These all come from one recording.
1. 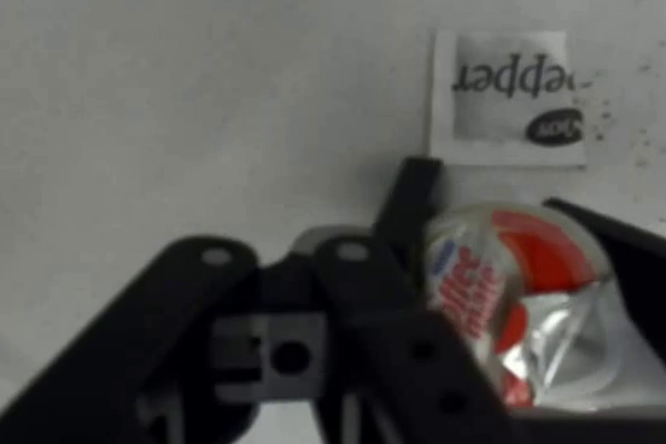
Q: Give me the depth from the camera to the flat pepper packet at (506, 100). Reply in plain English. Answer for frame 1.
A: Close to 16.7 cm.
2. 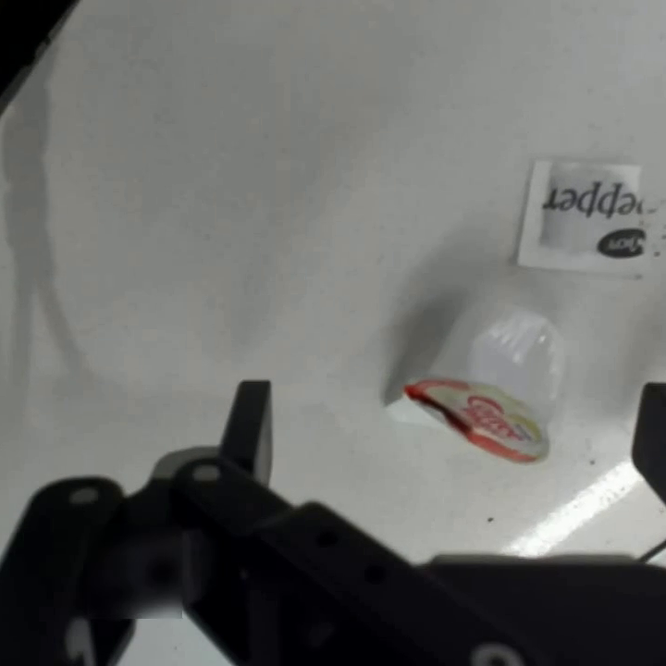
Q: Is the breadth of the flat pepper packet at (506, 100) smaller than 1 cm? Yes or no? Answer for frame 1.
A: no
